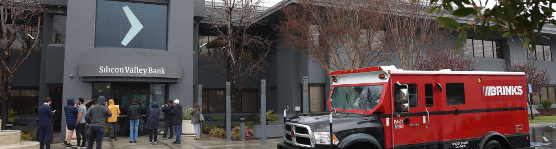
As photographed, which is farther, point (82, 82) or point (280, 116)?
point (280, 116)

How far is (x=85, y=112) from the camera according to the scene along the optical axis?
40.8 feet

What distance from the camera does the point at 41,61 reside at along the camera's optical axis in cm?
1933

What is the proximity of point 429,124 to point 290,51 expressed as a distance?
15.5 meters

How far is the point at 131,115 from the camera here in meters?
14.4

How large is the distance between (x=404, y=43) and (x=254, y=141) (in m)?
10.3

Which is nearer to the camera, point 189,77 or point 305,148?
point 305,148

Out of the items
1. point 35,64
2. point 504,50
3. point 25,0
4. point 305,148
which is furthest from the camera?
point 504,50

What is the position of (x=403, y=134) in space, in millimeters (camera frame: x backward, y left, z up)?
(-7438, -2486, -1187)

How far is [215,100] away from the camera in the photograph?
2488 centimetres

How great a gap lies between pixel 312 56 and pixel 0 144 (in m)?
13.8

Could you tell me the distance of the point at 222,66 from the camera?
80.3 feet

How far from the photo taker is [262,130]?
13.5 metres

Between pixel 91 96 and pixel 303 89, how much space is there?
916cm

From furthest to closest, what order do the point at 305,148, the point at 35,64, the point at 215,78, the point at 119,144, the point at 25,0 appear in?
the point at 215,78, the point at 35,64, the point at 25,0, the point at 119,144, the point at 305,148

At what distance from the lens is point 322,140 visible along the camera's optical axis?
278 inches

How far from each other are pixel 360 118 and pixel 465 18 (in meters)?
18.3

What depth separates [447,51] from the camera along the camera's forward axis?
2238 centimetres

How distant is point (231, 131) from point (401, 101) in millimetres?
10511

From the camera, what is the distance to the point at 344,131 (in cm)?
705

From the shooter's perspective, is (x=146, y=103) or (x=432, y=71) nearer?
(x=432, y=71)

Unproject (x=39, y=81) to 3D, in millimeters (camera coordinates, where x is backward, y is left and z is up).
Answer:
(-20281, 12850, -351)

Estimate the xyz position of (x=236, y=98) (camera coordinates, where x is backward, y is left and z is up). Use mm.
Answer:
(-25453, 2810, -1635)
